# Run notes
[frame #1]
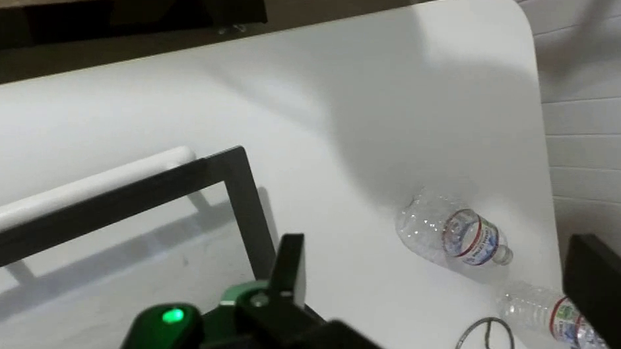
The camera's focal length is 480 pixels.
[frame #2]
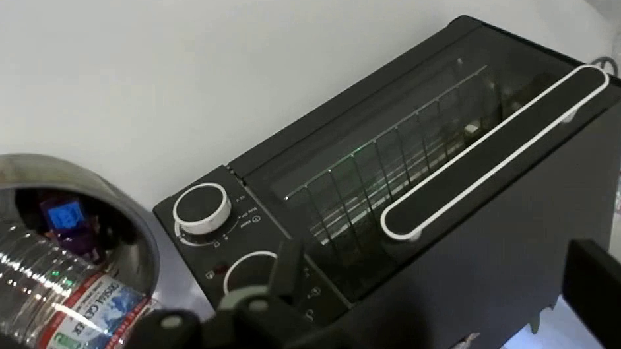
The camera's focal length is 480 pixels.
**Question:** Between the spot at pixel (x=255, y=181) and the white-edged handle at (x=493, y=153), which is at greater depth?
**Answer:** The spot at pixel (x=255, y=181).

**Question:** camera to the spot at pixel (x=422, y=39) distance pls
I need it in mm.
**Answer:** 507 millimetres.

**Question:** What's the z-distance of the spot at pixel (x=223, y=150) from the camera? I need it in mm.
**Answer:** 445 millimetres.

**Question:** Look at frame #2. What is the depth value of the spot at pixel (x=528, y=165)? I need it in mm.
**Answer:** 350 millimetres.

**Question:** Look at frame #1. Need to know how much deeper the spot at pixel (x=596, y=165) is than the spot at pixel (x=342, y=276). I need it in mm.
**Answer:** 447 millimetres.

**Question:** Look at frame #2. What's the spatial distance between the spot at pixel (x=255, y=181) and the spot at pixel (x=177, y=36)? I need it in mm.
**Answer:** 126 millimetres.

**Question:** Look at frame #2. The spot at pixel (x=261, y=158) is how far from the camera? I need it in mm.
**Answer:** 423 millimetres.

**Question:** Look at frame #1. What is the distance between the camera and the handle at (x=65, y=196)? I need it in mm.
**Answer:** 412 millimetres.

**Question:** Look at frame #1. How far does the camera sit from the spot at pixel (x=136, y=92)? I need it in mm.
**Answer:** 458 millimetres.

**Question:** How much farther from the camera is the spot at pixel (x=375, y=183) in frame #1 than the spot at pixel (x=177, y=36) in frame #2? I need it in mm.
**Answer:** 198 millimetres.

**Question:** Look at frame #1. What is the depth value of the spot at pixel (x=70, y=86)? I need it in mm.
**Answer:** 435 millimetres.

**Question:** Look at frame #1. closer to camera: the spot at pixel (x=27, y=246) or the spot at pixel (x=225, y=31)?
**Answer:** The spot at pixel (x=27, y=246).

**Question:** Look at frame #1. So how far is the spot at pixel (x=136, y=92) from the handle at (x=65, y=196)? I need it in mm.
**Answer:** 112 millimetres.

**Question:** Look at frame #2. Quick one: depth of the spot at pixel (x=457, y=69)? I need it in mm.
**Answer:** 452 millimetres.

